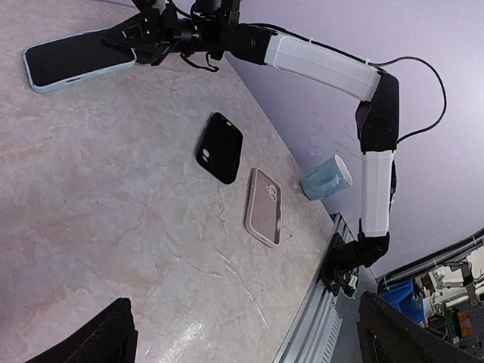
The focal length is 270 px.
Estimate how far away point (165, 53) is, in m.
0.355
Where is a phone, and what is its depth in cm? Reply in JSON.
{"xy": [57, 63], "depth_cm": 26.4}
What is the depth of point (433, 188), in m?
0.616
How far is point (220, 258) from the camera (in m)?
0.347
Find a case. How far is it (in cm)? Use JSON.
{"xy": [262, 215], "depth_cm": 46.3}
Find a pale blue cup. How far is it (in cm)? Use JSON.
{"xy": [331, 178], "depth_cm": 58.7}
